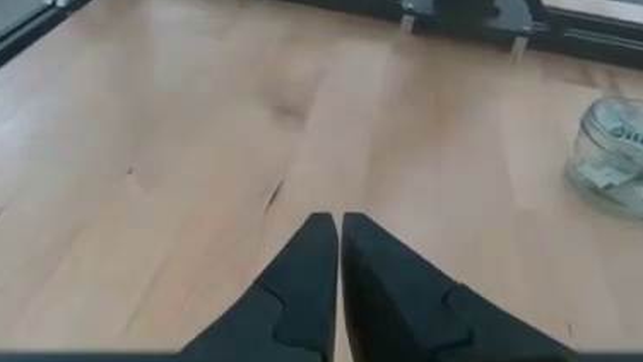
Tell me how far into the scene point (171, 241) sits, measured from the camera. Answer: 11.5 inches
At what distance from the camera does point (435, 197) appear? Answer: 13.8 inches
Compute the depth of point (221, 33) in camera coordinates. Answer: 19.1 inches
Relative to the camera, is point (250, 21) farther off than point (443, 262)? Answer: yes
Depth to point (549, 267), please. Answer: 12.6 inches
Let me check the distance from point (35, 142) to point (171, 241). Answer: 4.8 inches
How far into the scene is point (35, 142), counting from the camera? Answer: 13.2 inches
